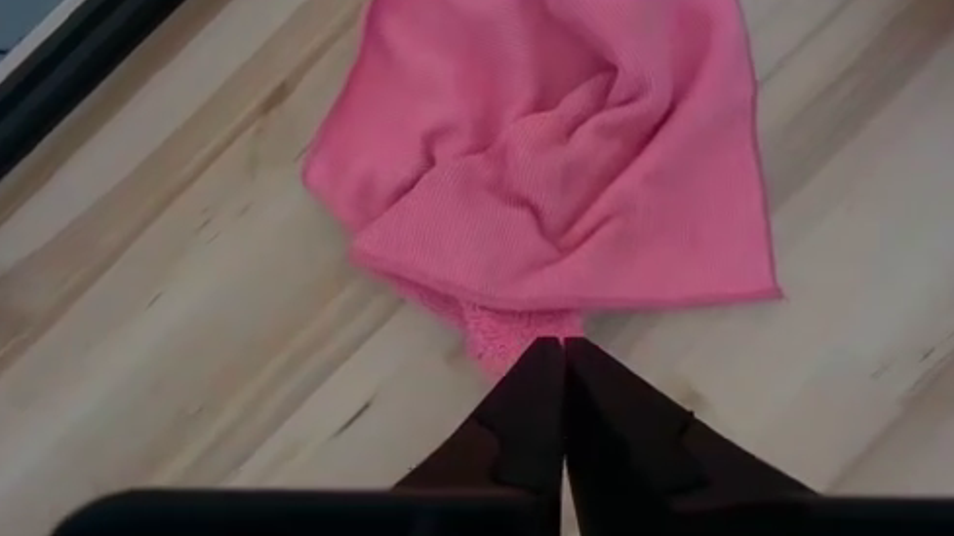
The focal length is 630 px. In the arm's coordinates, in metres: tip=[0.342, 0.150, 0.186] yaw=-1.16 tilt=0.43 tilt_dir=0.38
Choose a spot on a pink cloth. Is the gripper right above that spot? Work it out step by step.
Pink cloth: at (562, 123)
Where the gripper would land: (528, 337)
Gap right in the picture ~ 0.015 m
Gap up in the picture ~ 0.097 m
Picture right, in the arm's axes = (cos(yaw), sin(yaw)) = (cos(-1.16), sin(-1.16)) = (0.399, -0.917)
Picture up, in the arm's axes = (-sin(yaw), cos(yaw)) = (0.917, 0.399)
Move = gap right * picture right + gap up * picture up = 0.015 * (0.399, -0.917) + 0.097 * (0.917, 0.399) = (0.095, 0.025) m
Target = tip + move = (0.342, 0.150) + (0.095, 0.025) = (0.437, 0.175) m
Distance to move = sqrt(0.095**2 + 0.025**2) = 0.098 m
Lined up (within 0.02 m)? 0.098 >= 0.02, so no
